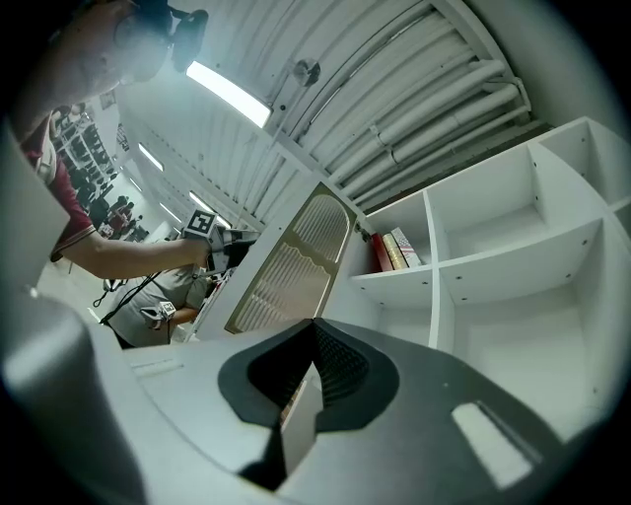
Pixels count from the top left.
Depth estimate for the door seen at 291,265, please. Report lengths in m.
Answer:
0.394 metres
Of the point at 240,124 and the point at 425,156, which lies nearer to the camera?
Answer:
the point at 425,156
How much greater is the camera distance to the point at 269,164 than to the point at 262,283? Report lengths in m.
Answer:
1.433 metres
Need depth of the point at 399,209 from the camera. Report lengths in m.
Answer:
0.533 metres
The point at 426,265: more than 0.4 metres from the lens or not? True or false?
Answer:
false
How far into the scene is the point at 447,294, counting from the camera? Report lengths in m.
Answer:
0.276 metres
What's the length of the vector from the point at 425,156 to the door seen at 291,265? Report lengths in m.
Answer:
1.116 metres
